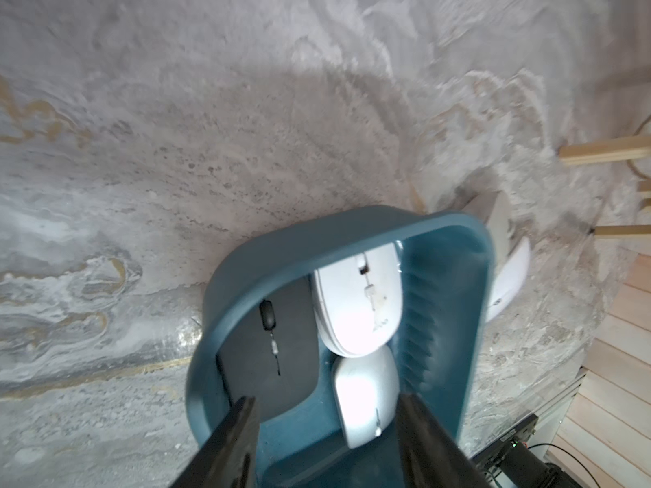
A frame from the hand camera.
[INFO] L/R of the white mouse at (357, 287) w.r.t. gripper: right
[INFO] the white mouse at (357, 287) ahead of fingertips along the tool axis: 7 centimeters
